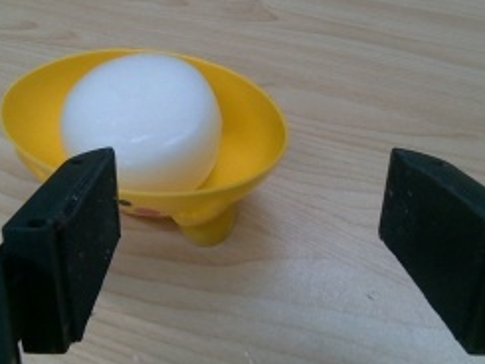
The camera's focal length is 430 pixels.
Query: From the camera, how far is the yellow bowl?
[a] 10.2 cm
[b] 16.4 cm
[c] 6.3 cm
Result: b
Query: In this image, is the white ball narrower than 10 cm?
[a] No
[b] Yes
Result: b
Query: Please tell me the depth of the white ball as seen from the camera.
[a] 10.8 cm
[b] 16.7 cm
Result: b
